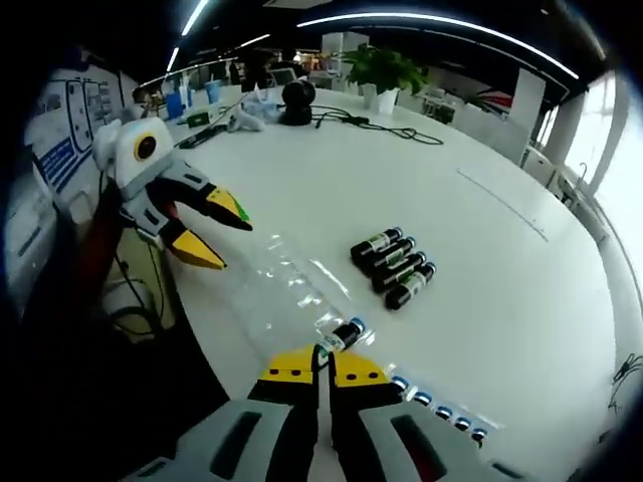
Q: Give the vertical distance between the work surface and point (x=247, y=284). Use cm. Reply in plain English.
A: Measured up from the work surface, point (x=247, y=284) is at 0.0 centimetres.
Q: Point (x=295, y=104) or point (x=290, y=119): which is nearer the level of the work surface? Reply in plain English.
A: Of point (x=295, y=104) and point (x=290, y=119), point (x=290, y=119) is lower.
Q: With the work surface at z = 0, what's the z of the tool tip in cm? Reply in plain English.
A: The fingertips are 4.5 centimetres off the work surface.
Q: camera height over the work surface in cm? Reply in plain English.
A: The camera is 17.7 centimetres above the work surface.
